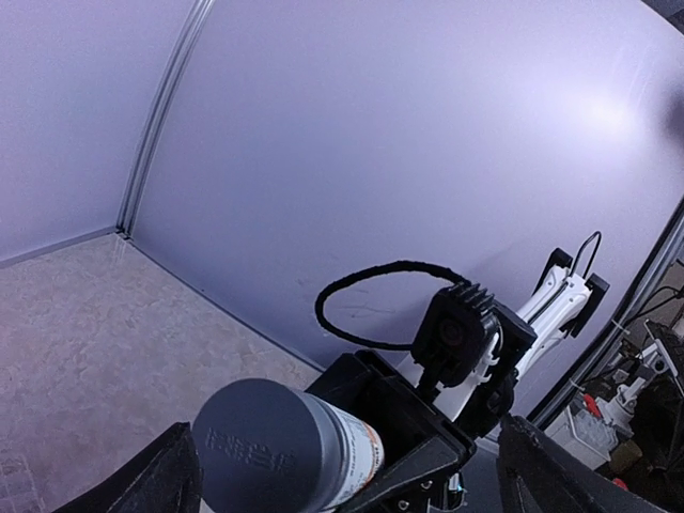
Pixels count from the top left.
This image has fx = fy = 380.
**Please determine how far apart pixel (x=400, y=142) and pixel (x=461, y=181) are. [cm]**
12.3 centimetres

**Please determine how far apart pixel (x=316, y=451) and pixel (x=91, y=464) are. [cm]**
39.5 centimetres

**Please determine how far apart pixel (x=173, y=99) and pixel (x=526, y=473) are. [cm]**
84.8 centimetres

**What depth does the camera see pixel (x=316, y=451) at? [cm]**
9.8 centimetres

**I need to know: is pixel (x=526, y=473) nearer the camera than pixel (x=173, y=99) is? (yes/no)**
yes

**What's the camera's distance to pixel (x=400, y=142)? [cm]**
62.5 centimetres

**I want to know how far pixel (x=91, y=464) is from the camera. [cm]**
31.5 centimetres

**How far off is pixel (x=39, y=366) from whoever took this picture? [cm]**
37.4 centimetres

